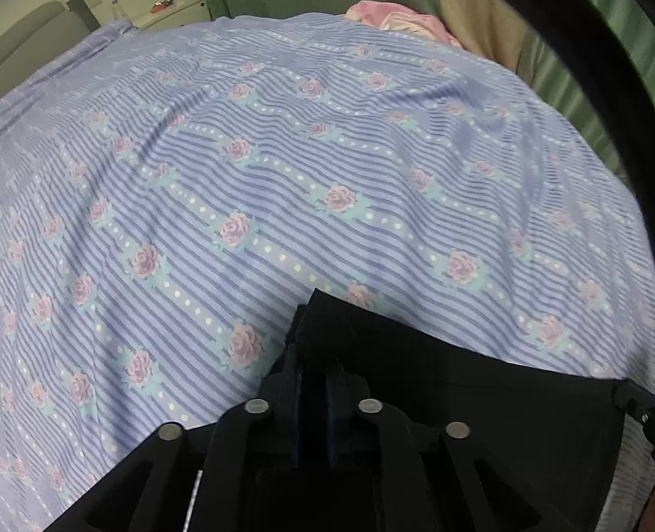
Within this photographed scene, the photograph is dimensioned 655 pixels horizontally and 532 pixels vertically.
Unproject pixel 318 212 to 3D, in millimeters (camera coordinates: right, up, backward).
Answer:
(-5, 30, -158)

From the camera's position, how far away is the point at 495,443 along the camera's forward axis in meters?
0.111

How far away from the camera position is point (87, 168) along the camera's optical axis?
0.172m

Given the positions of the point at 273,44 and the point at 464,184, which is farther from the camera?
the point at 273,44

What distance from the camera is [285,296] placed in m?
0.139

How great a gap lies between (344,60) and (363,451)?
0.305 m

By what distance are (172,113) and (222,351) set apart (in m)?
0.206

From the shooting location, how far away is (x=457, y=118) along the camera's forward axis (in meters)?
0.201

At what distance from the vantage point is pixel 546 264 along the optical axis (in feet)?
0.506

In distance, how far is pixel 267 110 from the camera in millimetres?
194

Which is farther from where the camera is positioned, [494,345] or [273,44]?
[273,44]

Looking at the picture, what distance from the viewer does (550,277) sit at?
0.151 meters

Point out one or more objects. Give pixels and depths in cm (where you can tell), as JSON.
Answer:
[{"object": "grey headboard", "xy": [24, 40]}, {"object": "pants", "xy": [477, 409], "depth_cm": 11.8}]

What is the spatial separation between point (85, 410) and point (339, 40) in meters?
0.400

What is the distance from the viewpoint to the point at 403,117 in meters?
0.197

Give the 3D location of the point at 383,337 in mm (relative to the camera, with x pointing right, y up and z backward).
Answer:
(25, -32, -125)

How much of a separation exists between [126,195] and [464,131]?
262 millimetres

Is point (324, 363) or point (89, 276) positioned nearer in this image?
point (324, 363)
